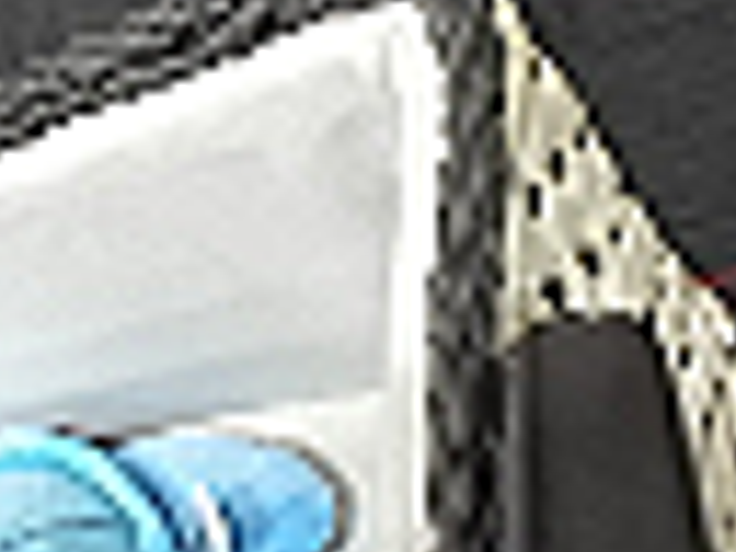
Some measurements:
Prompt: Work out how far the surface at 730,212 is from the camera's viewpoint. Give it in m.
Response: About 0.793 m.

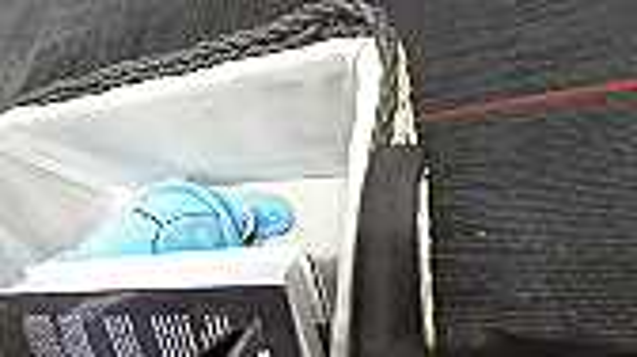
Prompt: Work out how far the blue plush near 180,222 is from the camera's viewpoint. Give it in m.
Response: About 0.269 m.

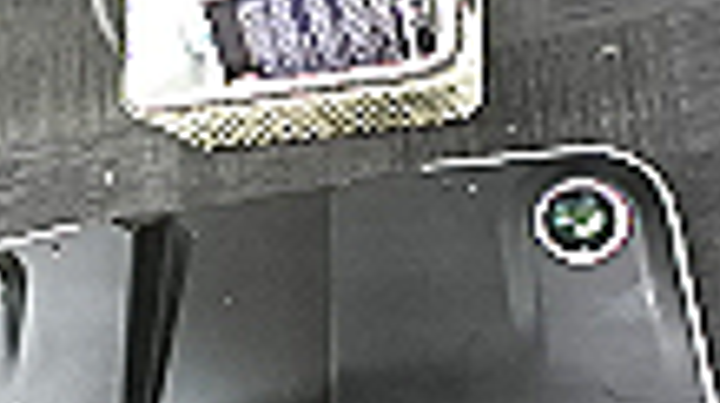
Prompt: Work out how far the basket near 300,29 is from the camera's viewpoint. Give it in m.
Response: About 0.652 m.

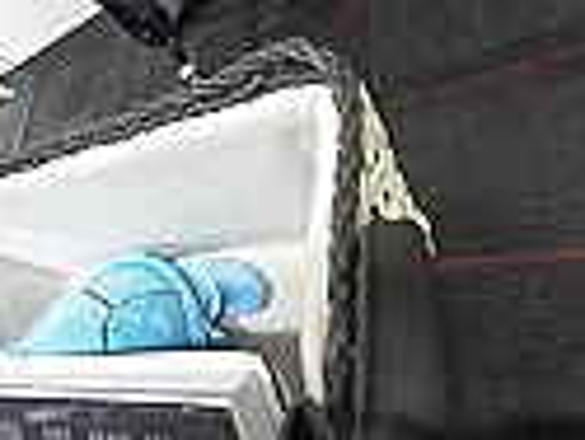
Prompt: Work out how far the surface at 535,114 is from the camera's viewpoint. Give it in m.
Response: About 0.674 m.

